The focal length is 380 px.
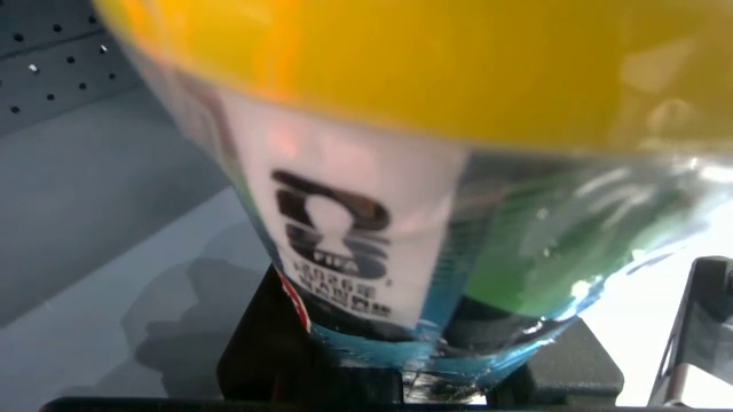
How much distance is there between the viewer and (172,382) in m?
0.21

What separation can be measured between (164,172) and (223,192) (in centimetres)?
5.1

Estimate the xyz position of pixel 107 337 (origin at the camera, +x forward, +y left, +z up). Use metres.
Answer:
(0.221, 0.154, -0.076)

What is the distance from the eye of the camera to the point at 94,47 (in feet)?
0.99

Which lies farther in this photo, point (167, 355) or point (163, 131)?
point (163, 131)

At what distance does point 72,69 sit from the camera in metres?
0.30

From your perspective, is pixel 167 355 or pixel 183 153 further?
pixel 183 153

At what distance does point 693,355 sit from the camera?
9.88 inches

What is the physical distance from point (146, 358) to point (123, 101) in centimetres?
23.8

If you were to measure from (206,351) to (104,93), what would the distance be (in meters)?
0.25

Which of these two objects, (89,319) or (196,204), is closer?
(89,319)

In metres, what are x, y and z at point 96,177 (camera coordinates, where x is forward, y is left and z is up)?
(0.287, 0.207, 0.022)

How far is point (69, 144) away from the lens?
0.978ft

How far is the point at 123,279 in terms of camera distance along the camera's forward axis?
0.801 ft

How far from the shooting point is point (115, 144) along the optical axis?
12.19 inches

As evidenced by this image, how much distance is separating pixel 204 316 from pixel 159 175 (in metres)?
0.13

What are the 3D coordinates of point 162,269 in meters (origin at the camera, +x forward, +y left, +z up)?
(0.255, 0.139, -0.042)

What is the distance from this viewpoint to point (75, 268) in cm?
24.2

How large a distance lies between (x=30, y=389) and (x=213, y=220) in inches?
5.42

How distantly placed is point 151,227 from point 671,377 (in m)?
0.36

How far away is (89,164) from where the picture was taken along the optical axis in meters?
0.29
